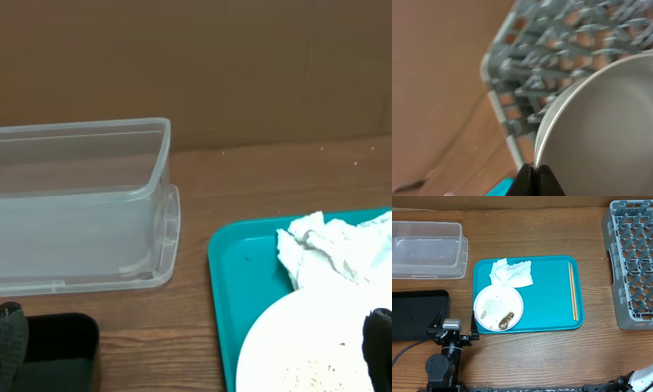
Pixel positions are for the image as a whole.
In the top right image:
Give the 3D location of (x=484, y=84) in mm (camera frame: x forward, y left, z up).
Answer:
(573, 102, 36)

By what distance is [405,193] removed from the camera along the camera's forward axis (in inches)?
45.72

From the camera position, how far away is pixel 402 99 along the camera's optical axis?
0.504 metres

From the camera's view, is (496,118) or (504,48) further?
(496,118)

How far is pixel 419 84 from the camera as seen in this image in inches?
19.11

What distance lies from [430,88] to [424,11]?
202 mm

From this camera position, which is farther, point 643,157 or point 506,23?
point 506,23

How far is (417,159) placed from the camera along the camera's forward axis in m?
0.810

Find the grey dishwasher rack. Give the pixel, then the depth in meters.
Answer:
(601, 23), 0.311 meters

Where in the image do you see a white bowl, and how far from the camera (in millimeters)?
(640, 126), 134 millimeters

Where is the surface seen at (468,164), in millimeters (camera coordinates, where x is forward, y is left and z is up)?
(675, 169, -211)

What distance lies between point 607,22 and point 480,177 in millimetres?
530

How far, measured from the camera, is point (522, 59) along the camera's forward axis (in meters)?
0.451

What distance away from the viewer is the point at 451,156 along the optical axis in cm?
78.9

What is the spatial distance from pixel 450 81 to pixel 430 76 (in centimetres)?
5.0

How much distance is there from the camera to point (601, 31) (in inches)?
12.47

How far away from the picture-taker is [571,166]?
130mm

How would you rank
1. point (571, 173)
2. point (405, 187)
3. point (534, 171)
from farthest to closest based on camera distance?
point (405, 187)
point (571, 173)
point (534, 171)

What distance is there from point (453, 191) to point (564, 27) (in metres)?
0.696
